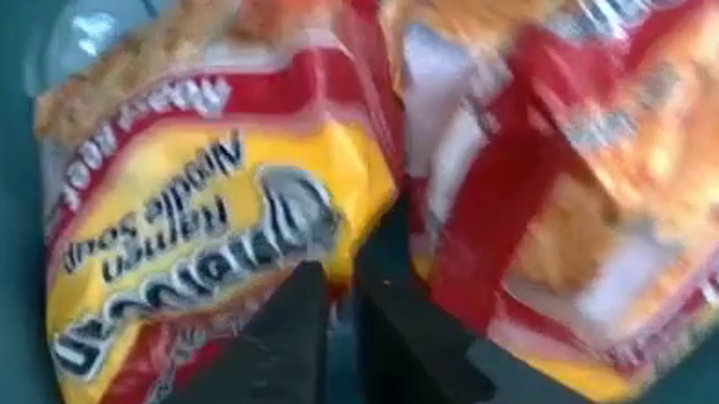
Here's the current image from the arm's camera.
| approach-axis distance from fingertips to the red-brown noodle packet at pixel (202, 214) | 20 millimeters |
